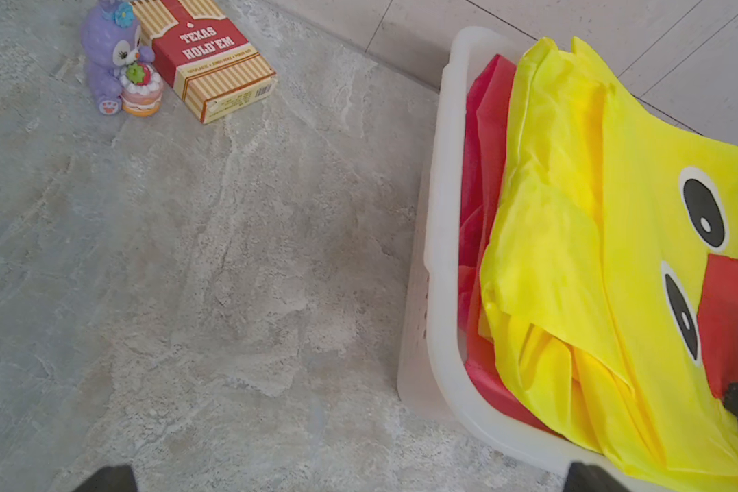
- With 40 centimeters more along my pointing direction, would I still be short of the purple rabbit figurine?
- no
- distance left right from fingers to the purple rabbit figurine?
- left 13.8 centimeters
